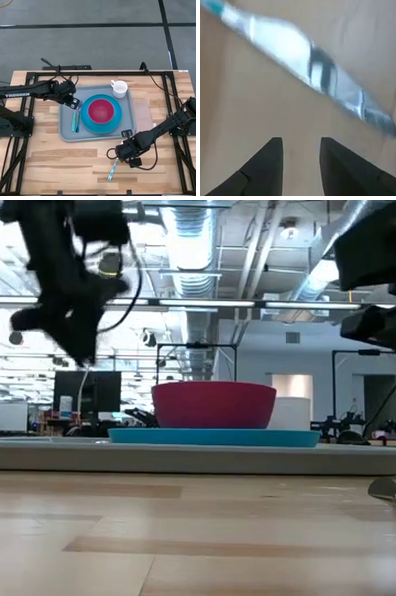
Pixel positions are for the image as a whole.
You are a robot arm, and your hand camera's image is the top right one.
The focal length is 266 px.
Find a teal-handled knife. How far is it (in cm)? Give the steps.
Position in the image: (283, 42)
Endpoints: (256, 47), (276, 18)
Size in the image = sqrt((276 - 256)**2 + (47 - 18)**2) = 35 px
True size ~ 1.7 cm
Depth = focal length * true size / size in the image = 266 * 1.7 / 35 = 12.9 cm
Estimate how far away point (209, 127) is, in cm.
13.8
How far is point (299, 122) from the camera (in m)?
0.141
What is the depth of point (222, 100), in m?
0.135
